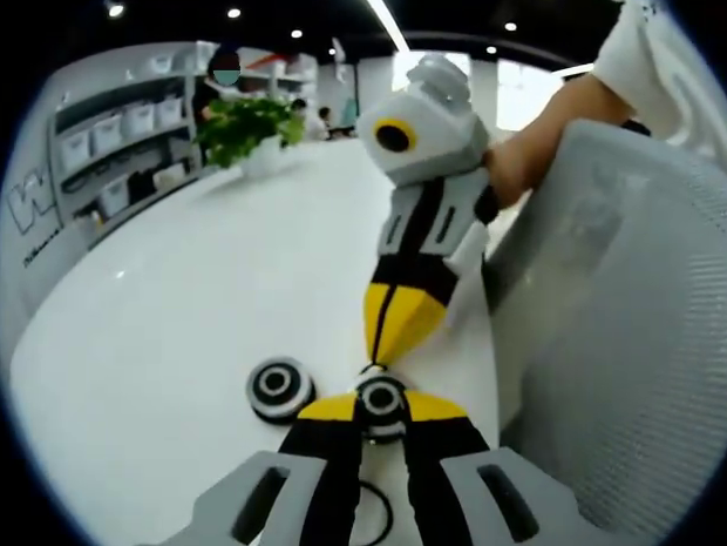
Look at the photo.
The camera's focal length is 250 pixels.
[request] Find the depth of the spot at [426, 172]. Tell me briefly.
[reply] Close to 6.0 inches.
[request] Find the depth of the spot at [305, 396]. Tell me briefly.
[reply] Close to 4.9 inches.
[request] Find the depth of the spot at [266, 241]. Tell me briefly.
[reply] Close to 13.0 inches.
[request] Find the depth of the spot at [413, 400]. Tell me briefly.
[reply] Close to 3.8 inches.
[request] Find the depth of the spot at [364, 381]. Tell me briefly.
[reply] Close to 5.2 inches.
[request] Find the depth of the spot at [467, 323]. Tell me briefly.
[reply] Close to 7.3 inches.
